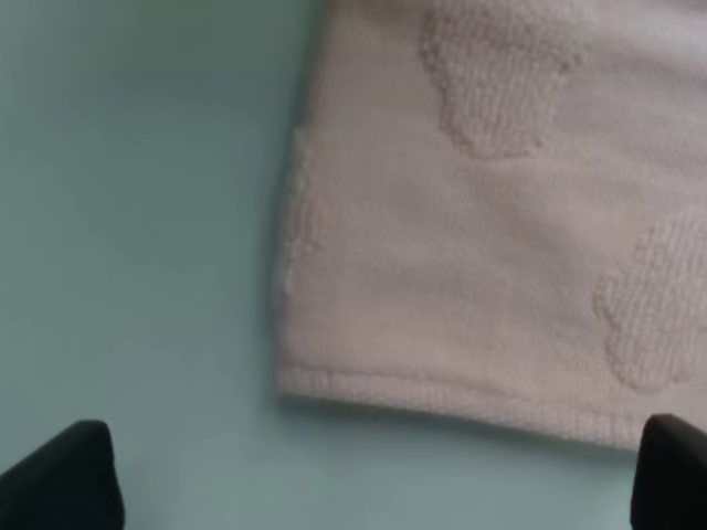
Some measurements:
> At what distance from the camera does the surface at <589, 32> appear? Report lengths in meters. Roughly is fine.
Relative to the camera, the surface at <589, 32> sits at a depth of 0.13 m.
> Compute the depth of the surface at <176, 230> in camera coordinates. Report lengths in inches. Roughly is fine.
From the viewpoint of this photo, the surface at <176, 230> is 5 in away.
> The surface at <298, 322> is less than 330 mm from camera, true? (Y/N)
Y
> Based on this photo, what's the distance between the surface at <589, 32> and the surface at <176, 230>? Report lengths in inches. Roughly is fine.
The real-world distance between the surface at <589, 32> and the surface at <176, 230> is approximately 4 in.
